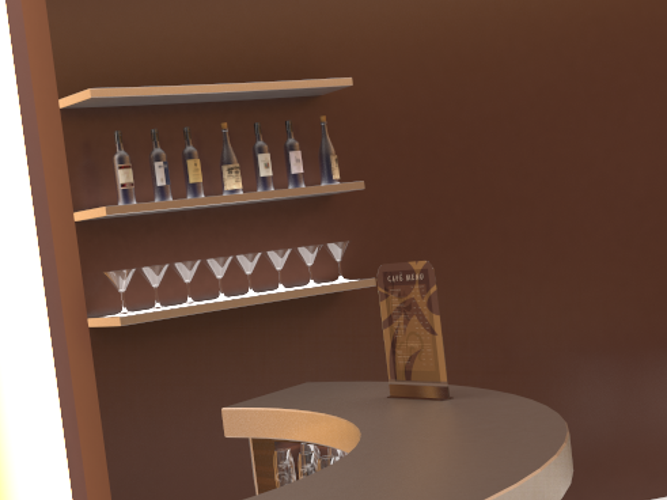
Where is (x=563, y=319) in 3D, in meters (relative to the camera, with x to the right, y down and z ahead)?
(1.12, 0.35, 5.99)

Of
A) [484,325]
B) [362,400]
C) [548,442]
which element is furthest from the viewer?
[484,325]

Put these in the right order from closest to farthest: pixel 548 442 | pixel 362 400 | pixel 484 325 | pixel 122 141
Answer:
pixel 548 442 → pixel 362 400 → pixel 122 141 → pixel 484 325

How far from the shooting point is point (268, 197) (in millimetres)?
4988

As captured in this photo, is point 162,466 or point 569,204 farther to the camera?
point 569,204

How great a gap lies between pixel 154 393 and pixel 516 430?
2.27 m

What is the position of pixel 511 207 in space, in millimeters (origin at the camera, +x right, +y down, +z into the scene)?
(849, -201, 5897)

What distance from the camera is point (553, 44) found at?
6.01 m

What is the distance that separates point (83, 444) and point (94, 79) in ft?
4.87

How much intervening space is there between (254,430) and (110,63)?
1.79 metres

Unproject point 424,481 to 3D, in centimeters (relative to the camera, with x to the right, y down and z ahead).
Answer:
(19, 48, 248)

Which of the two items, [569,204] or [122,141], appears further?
[569,204]

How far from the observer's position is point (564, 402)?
598 centimetres

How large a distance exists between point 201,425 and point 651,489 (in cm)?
247

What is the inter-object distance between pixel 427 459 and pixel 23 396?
10.1 feet

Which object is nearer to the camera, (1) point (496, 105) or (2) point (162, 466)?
(2) point (162, 466)

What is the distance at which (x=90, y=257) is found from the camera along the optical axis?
474cm

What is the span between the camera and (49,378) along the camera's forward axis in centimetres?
545

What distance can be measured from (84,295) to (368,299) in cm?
141

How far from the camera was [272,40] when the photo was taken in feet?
17.5

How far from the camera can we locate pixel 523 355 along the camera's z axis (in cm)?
590

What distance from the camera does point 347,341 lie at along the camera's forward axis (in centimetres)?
546

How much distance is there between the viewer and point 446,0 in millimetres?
5787
